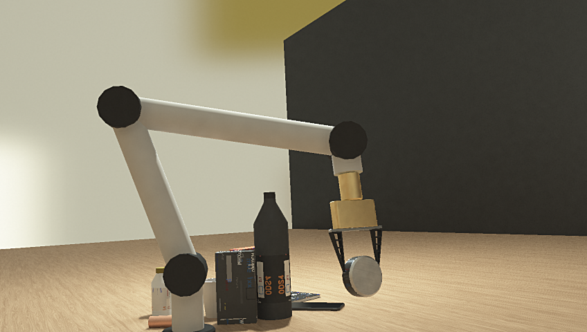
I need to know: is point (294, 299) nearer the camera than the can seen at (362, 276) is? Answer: No
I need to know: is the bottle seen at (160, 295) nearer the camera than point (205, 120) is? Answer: No
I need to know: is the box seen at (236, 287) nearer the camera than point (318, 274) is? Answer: Yes
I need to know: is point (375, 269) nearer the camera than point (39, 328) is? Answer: Yes
